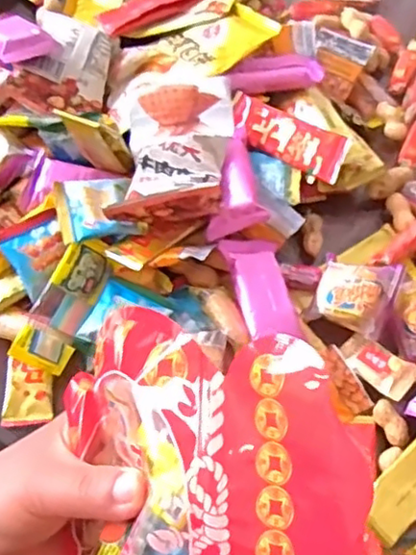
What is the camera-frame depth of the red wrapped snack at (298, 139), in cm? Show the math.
Edges: (233, 116), (342, 163)
Actual span parallel to the image plane ≈ 9.0 cm
Span in pixels = √((342 - 233)² + (163 - 116)²) = 119 px
Focal length ≈ 630 px
Distance from the camera = focal length × actual span / span in pixels = 630 × 9.0 / 119 = 47.6 cm
